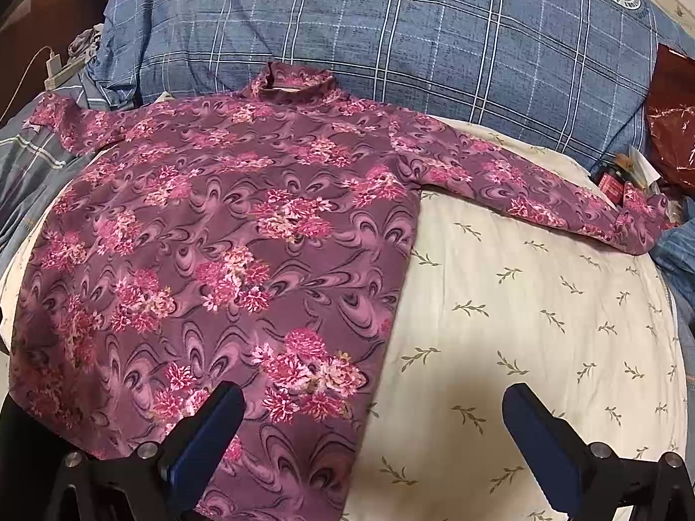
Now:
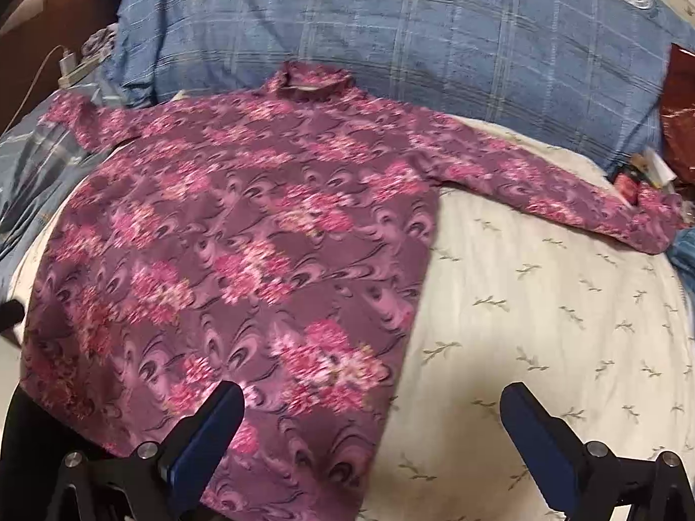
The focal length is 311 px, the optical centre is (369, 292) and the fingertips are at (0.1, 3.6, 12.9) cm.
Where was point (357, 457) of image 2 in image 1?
[338, 463]
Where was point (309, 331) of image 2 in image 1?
[288, 340]
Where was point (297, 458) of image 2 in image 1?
[280, 464]
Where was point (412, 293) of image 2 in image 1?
[391, 299]
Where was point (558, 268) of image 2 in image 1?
[540, 271]
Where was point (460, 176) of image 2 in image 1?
[441, 179]
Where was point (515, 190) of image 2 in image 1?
[497, 192]
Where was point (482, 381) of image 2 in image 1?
[461, 386]
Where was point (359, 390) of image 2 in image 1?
[338, 397]
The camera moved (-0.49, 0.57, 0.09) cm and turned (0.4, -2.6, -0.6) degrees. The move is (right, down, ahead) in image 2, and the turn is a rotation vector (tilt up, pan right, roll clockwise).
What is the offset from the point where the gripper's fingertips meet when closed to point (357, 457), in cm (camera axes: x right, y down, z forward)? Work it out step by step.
Match in image 1: (338, 463)
Lens distortion: too large to triangulate
Depth by eye ≈ 15.7 cm
Right of the camera ≈ -0.7 cm
Down from the camera ≈ 9.3 cm
Offset = (right, down, depth) - fingertips = (-0.7, 9.3, 15.7) - (0.1, 3.6, 12.9) = (-0.8, 5.7, 2.8) cm
Between the fingers? no
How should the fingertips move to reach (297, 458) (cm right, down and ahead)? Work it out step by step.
Match in image 1: (280, 464)
Lens distortion: too large to triangulate
Depth by eye ≈ 15.3 cm
Right of the camera ≈ -4.0 cm
Down from the camera ≈ 9.3 cm
Offset = (right, down, depth) - fingertips = (-4.0, 9.3, 15.3) - (0.1, 3.6, 12.9) = (-4.1, 5.7, 2.4) cm
Between the fingers? no
